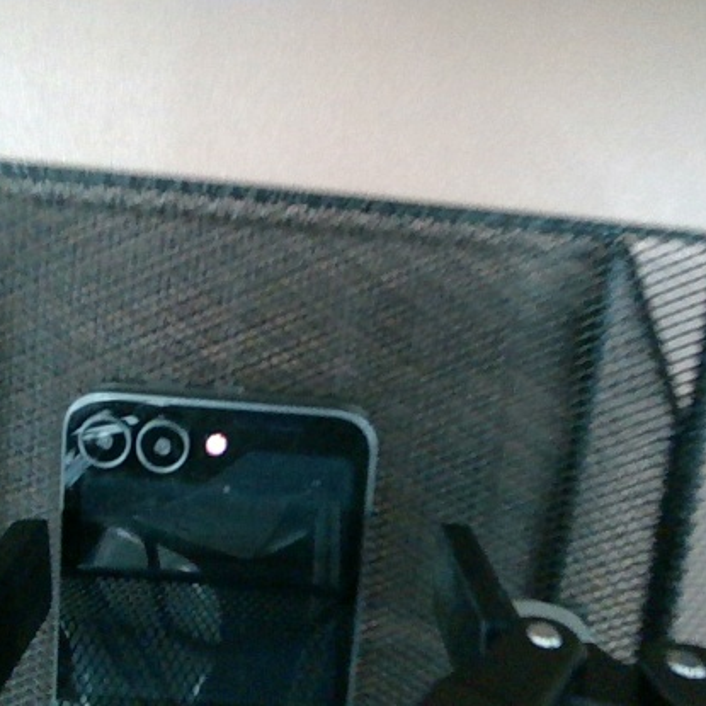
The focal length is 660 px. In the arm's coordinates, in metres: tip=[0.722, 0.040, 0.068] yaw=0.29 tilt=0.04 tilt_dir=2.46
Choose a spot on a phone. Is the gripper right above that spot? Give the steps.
Phone: pixel (216, 511)
Going straight down, the gripper lands at: (248, 539)
Error right in the image ~ -0.006 m
Error up in the image ~ 0.013 m
Image right, in the arm's axes = (cos(yaw), sin(yaw)) = (cos(0.29), sin(0.29)) = (0.958, 0.286)
Image up, in the arm's axes = (-sin(yaw), cos(yaw)) = (-0.286, 0.958)
Move = error right * image right + error up * image up = -0.006 * (0.958, 0.286) + 0.013 * (-0.286, 0.958) = (-0.009, 0.011) m
New position = tip + move = (0.722, 0.040) + (-0.009, 0.011) = (0.713, 0.051) m
Length of the move = sqrt((-0.009)**2 + 0.011**2) = 0.014 m
Lined up (within 0.02 m)? 0.014 < 0.02, so yes
